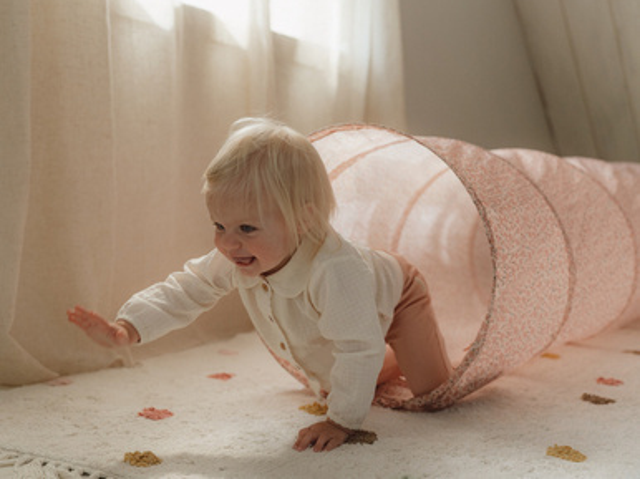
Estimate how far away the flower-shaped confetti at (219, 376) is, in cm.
146.3
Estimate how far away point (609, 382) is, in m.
1.407
